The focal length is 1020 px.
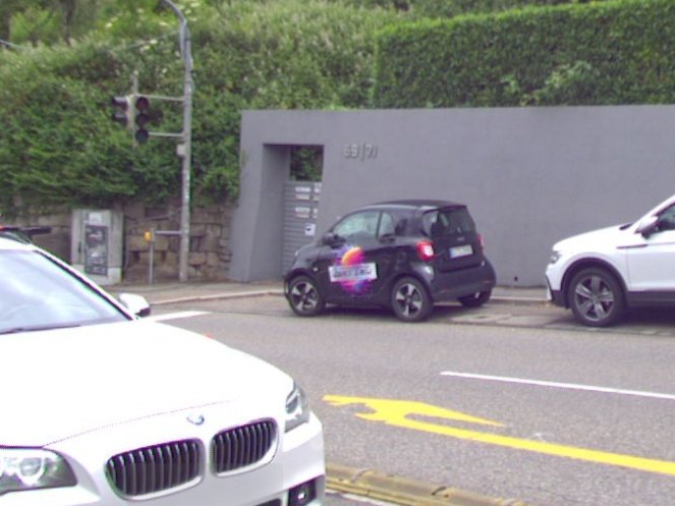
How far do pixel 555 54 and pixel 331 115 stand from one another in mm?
4447

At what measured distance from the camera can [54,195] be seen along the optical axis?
2078 centimetres

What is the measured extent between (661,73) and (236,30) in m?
10.00

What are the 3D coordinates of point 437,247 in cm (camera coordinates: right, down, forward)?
(133, -7, 1321)

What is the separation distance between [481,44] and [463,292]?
535 centimetres

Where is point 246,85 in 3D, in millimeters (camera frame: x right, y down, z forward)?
(-1779, -3305, 20860)

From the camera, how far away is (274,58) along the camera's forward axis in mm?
21318

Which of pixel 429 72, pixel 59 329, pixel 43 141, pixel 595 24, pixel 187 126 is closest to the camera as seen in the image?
pixel 59 329

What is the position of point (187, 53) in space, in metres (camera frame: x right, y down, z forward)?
(-2.77, -3.69, 19.64)

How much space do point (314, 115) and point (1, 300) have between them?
1291 centimetres

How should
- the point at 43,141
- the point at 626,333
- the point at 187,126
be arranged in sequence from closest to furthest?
the point at 626,333, the point at 187,126, the point at 43,141

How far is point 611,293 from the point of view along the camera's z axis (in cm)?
1151

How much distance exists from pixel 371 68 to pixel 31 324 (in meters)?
16.4

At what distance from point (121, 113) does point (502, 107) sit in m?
8.10

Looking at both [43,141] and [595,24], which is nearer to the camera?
[595,24]

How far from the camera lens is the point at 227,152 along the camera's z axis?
2015cm

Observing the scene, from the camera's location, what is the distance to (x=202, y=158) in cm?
2025

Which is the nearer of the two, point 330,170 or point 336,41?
point 330,170

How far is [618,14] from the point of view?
15.1m

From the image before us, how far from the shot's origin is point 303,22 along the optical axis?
76.9ft

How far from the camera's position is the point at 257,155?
1966 centimetres

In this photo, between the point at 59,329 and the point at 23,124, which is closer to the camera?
the point at 59,329

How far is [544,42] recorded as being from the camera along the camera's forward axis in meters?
16.1
